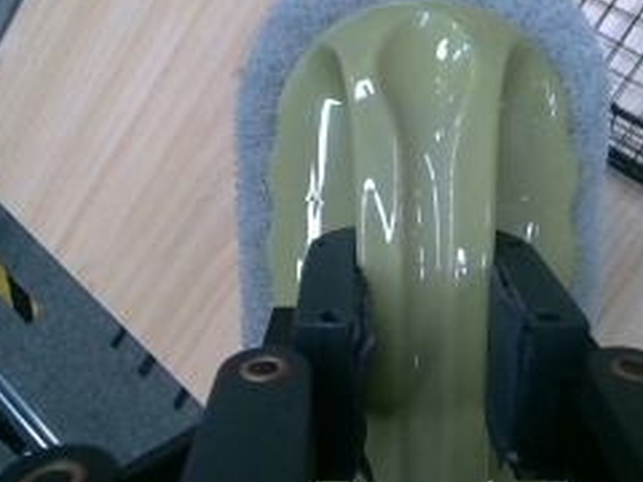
Say how far the point at (518,164) is from the point at (175,4).
(A) 0.157 m
(B) 0.311 m

B

Say how far the point at (301,196) is from the point at (379,413).
(A) 0.065 m
(B) 0.043 m
(C) 0.096 m

B

Say how far the point at (357,175) is from the point at (333,159).

0.012 m

What depth would a depth sensor at the camera report for the point at (357,175)?
(A) 0.146 m
(B) 0.092 m
(C) 0.058 m
(D) 0.036 m

B

How far back from the lens is the point at (175,4)?
(A) 0.361 m
(B) 2.452 m
(C) 1.295 m
(D) 0.684 m

A

What's the camera depth reading for the point at (379,413)?
(A) 0.190 m
(B) 0.092 m

B

How far back from the lens is the point at (333,159)?
(A) 0.497 m
(B) 0.103 m
(C) 0.226 m
(D) 1.091 m

B

Find which of the point at (491,362) and the point at (518,164) lies farther from the camera.
(A) the point at (491,362)
(B) the point at (518,164)

B

